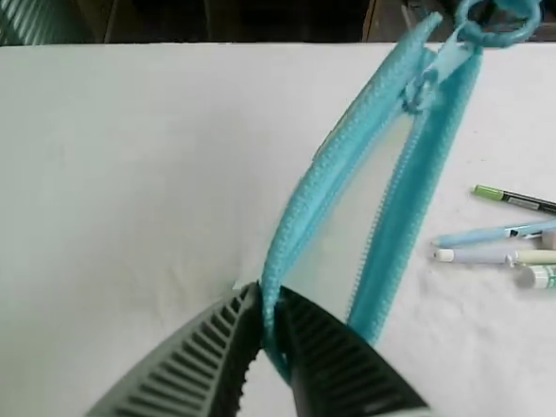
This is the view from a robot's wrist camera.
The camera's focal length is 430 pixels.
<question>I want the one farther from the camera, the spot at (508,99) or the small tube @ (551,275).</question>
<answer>spot at (508,99)</answer>
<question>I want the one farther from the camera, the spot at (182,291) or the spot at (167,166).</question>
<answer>spot at (167,166)</answer>
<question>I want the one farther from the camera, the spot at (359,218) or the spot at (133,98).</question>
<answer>spot at (133,98)</answer>
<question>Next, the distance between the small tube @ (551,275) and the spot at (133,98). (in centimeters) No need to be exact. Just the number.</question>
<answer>45</answer>
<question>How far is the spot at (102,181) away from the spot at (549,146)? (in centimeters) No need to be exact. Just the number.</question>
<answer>46</answer>
